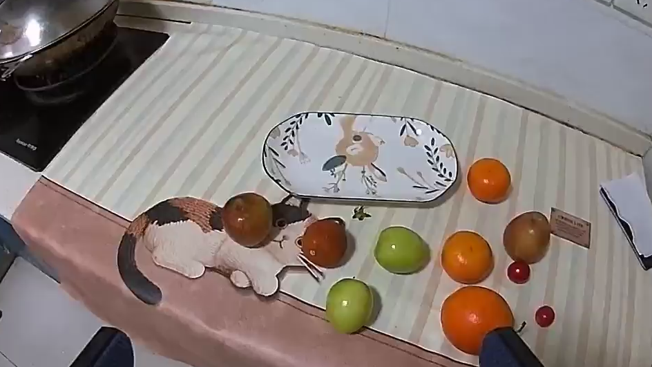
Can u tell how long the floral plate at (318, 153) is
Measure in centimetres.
Estimated 27.8 cm.
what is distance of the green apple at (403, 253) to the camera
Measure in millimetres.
The green apple at (403, 253) sits about 478 mm away.
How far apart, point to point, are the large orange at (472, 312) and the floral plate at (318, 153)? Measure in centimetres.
About 31.3 cm.
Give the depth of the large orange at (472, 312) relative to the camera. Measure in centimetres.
Its depth is about 41.4 cm.
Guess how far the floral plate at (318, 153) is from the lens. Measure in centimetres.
I'd estimate 60.9 cm.
